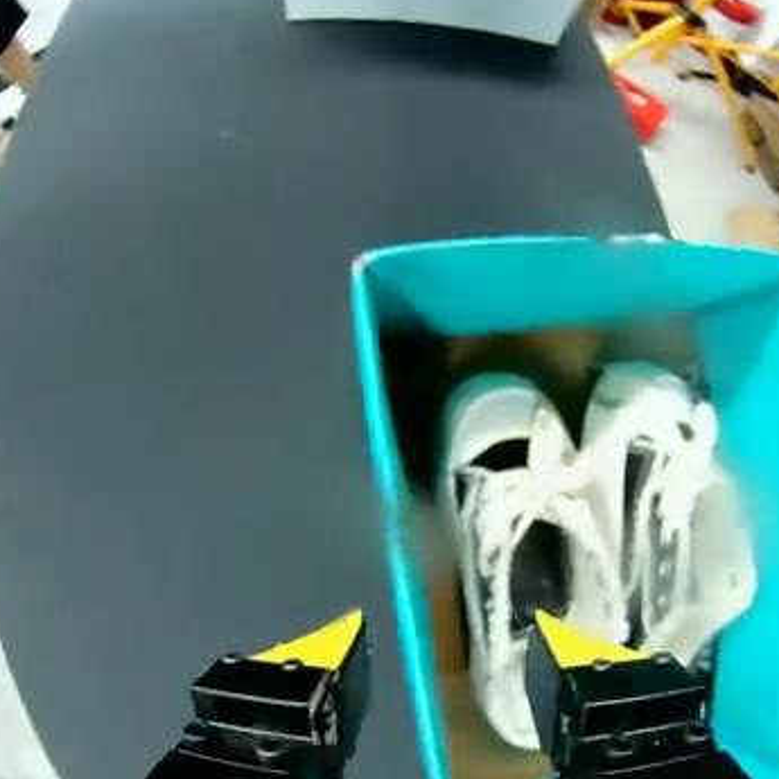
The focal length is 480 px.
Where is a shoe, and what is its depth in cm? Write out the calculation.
Pixel: (534, 556)
Edge pixels: (461, 570), (606, 545)
Size in pixels = √((606 - 461)² + (570 - 545)²) = 147 px
True size ≈ 8.7 cm
Depth = focal length × true size / size in pixels = 480 × 8.7 / 147 = 28.4 cm
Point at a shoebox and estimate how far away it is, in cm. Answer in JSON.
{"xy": [759, 649], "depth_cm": 30.1}
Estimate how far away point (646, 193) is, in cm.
38.8
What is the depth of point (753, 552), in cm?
31.2
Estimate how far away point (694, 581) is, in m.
0.30
